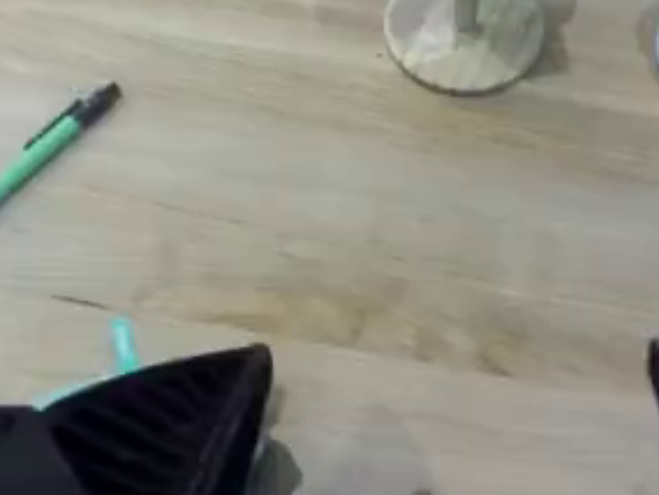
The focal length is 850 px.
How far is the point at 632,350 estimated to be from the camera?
1.418 feet

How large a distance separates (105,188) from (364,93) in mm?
161

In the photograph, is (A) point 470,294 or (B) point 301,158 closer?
(A) point 470,294

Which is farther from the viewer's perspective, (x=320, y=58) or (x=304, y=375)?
(x=320, y=58)

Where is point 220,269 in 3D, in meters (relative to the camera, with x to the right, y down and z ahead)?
(-0.058, 0.012, 0.478)

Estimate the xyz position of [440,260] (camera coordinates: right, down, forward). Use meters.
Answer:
(0.062, 0.007, 0.467)

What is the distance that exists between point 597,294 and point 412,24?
0.683 feet

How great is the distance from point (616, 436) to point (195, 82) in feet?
1.062

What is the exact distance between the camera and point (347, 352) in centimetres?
44.8

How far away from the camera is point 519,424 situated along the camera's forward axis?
0.421 m

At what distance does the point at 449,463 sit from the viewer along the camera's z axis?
1.365ft

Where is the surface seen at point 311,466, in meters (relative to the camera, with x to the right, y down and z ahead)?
(-0.009, 0.109, 0.423)

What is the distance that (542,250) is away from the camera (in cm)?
46.4

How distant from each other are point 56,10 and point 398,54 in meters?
0.220

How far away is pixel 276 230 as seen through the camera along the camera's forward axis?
48.6 cm

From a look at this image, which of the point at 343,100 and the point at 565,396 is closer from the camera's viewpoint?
the point at 565,396

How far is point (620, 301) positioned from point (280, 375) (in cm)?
18.7

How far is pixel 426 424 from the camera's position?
0.427 meters

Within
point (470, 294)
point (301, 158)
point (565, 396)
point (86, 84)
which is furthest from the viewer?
point (86, 84)

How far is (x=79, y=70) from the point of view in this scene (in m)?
0.549

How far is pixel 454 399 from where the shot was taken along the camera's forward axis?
0.431m

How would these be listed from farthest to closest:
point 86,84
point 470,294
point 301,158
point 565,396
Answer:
point 86,84, point 301,158, point 470,294, point 565,396

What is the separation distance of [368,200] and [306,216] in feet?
0.120
